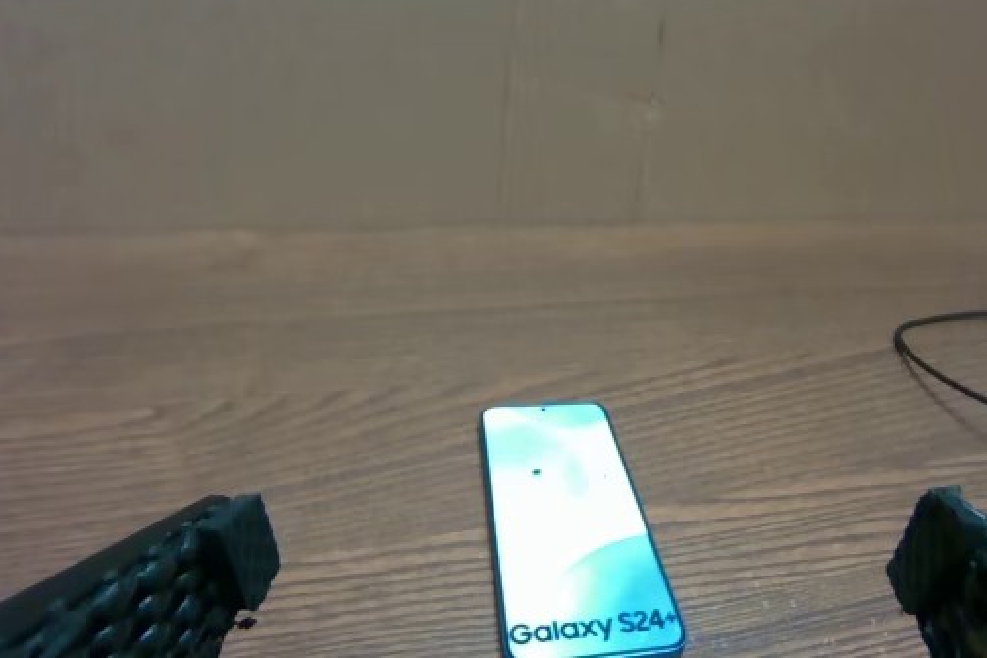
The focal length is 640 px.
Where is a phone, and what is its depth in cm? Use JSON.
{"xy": [585, 598], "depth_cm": 27.1}
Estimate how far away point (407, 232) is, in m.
0.598
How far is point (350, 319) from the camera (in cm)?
45.9
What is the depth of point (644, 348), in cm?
46.1
